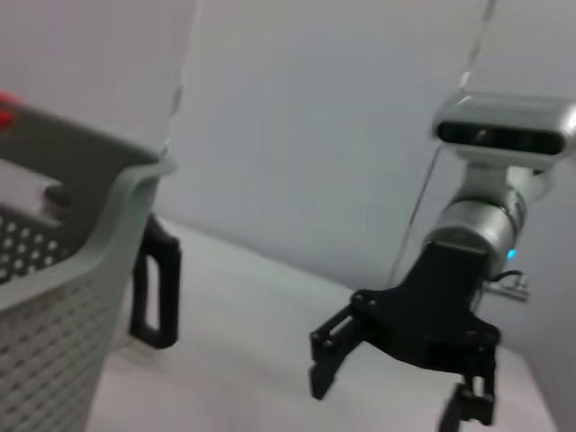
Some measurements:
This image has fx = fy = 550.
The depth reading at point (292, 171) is 32 inches.
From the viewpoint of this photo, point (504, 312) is 30 inches away.
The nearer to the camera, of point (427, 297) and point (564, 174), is point (427, 297).
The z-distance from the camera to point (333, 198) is 31 inches.
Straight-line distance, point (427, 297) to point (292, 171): 18 inches.
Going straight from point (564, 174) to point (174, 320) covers 22 inches.
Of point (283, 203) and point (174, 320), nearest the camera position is point (174, 320).
